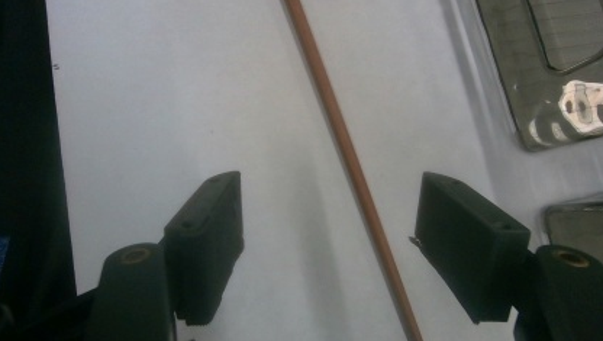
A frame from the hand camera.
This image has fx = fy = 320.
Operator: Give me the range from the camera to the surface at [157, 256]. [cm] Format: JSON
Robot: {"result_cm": 6.5}
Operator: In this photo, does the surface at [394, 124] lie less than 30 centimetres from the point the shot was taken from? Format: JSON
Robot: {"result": true}
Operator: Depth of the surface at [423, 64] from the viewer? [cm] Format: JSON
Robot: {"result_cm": 18.5}
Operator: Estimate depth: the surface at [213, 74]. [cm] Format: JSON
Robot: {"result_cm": 16.5}
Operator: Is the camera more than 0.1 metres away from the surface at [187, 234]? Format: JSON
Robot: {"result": false}
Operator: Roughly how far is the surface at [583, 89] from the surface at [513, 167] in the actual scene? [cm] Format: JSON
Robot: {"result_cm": 5.3}
